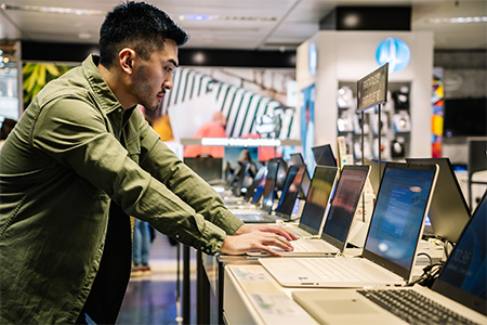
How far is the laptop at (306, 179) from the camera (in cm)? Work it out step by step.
Edge pixels: (295, 152), (305, 198)
Physical size ≈ 29.4 cm
Size in pixels = sqrt((305 - 295)^2 + (198 - 152)^2) = 47 px
Focal length ≈ 490 px
Depth = focal length * physical size / size in pixels = 490 * 29.4 / 47 = 306.5 cm
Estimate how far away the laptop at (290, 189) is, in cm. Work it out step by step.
Edge pixels: (299, 165), (281, 218)
Physical size ≈ 31.7 cm
Size in pixels = sqrt((299 - 281)^2 + (218 - 165)^2) = 56 px
Depth = focal length * physical size / size in pixels = 490 * 31.7 / 56 = 277.4 cm
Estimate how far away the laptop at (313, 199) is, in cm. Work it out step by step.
Edge pixels: (335, 167), (298, 237)
Physical size ≈ 34.7 cm
Size in pixels = sqrt((335 - 298)^2 + (237 - 167)^2) = 79 px
Depth = focal length * physical size / size in pixels = 490 * 34.7 / 79 = 215.2 cm
